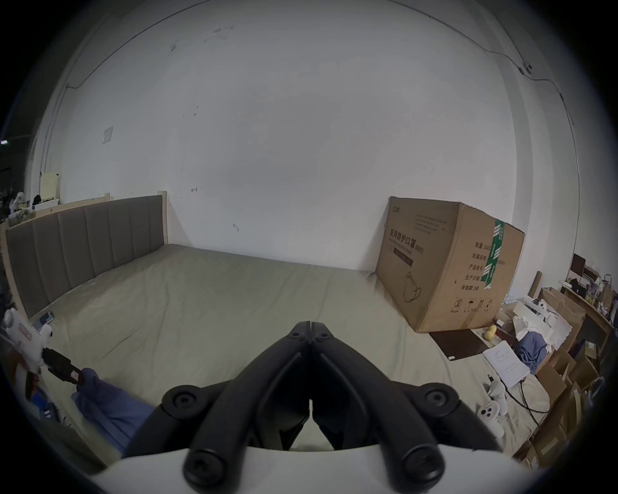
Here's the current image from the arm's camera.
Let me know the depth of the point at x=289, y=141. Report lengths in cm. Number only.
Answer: 95.6
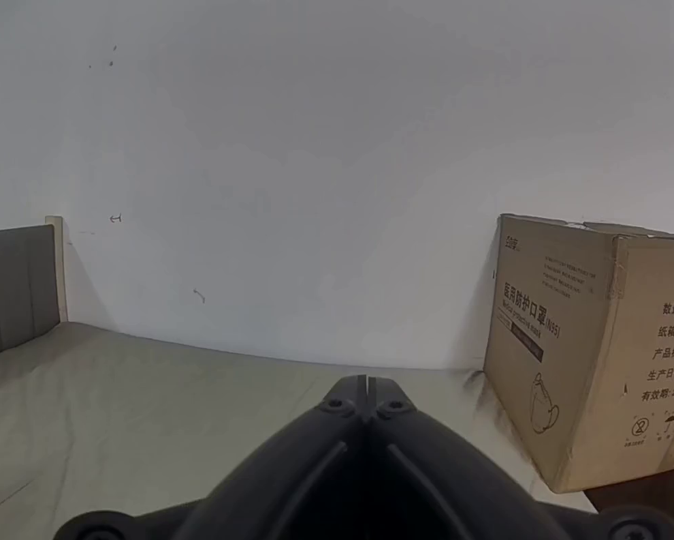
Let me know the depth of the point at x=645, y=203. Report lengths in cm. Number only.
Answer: 104.6
